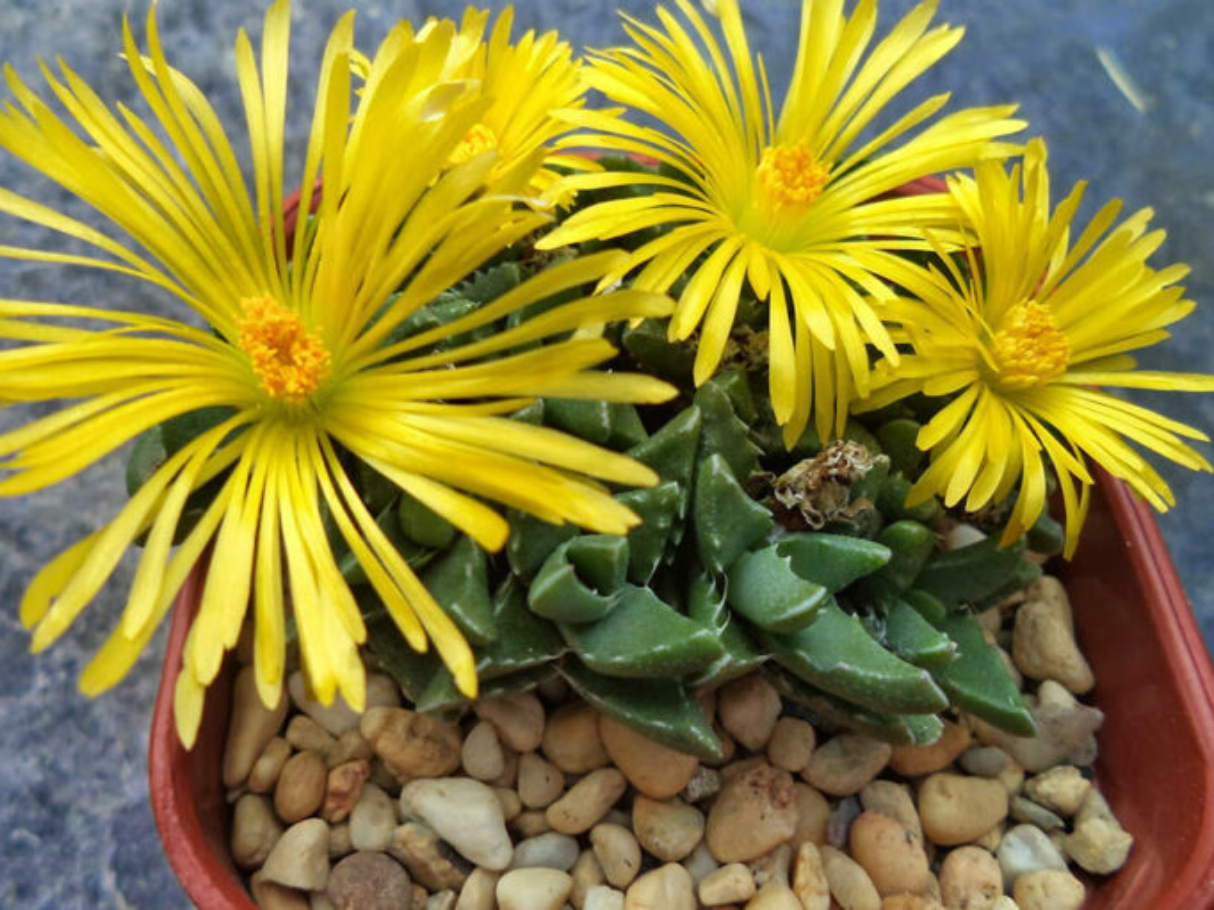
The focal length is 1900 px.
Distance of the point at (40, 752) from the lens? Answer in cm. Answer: 18.3 cm
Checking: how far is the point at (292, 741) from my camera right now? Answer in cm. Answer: 15.1 cm
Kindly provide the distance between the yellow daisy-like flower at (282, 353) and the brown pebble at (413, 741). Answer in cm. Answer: 3.3 cm
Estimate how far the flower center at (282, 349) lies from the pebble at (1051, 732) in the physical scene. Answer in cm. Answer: 6.9 cm
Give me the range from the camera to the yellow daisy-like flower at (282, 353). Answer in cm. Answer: 13.4 cm
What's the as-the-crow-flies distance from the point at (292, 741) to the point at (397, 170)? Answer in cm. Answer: 5.0 cm
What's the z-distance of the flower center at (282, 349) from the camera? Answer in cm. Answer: 13.3 cm
